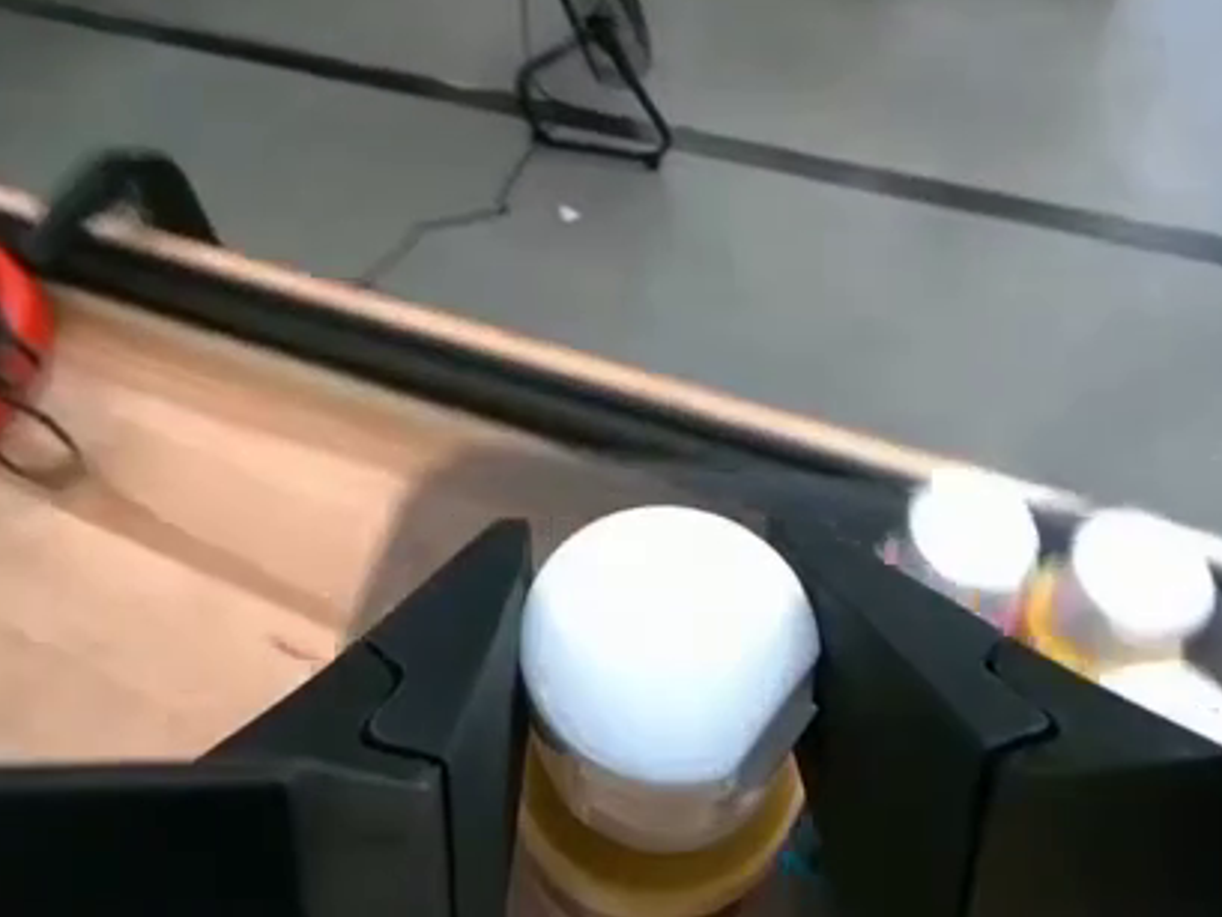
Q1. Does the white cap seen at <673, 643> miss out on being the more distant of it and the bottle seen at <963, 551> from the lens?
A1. yes

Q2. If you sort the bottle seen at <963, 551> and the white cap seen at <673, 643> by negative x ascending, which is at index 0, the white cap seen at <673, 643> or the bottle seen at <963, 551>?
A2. the bottle

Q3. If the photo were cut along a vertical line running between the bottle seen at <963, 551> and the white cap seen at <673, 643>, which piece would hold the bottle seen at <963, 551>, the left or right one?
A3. right

